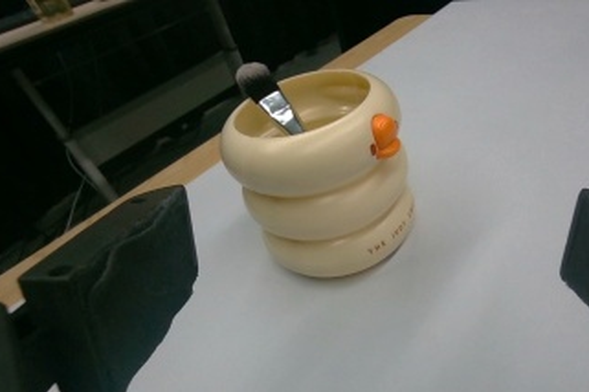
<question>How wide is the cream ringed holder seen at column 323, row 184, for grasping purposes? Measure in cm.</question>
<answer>about 9.0 cm</answer>
